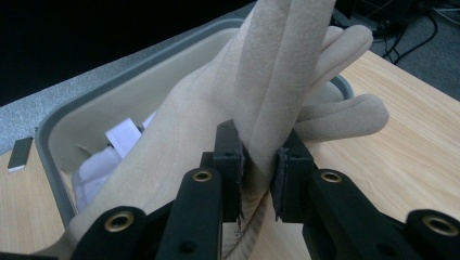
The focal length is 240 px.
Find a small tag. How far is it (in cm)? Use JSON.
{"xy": [18, 153], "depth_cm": 31.5}
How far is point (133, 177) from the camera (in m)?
0.114
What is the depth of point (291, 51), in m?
0.065
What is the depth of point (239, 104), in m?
0.085
